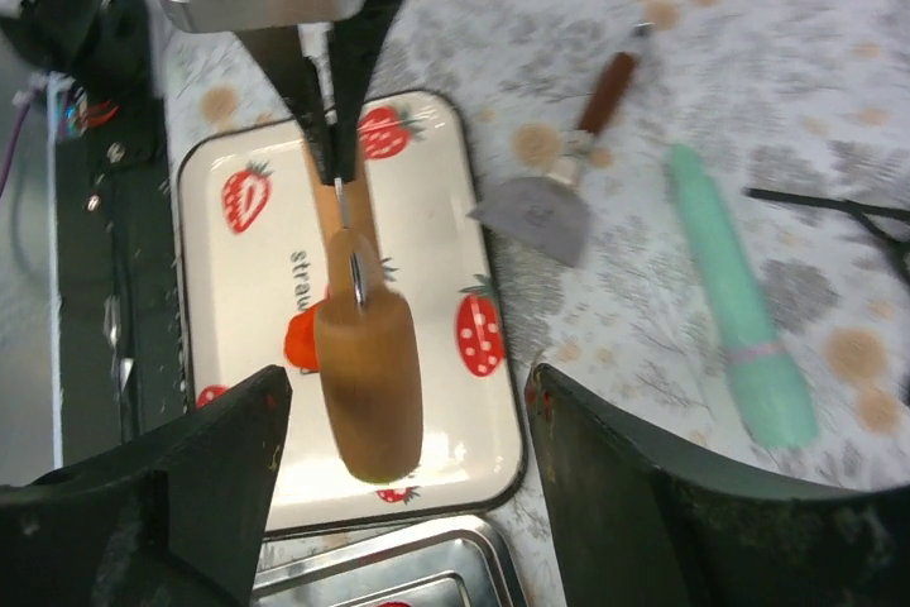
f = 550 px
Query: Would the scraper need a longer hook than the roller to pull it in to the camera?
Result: yes
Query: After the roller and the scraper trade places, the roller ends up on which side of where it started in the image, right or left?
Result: right
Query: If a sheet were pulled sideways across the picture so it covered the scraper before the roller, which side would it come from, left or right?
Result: right
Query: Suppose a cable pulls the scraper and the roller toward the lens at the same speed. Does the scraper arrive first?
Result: no
